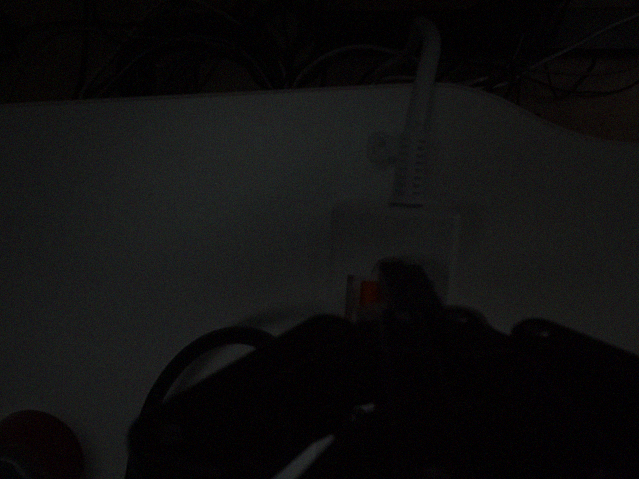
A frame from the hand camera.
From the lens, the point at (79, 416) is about 243 mm away.
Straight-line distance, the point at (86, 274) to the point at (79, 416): 73 mm.
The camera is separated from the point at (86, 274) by 233 mm.
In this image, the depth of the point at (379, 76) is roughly 853 mm.
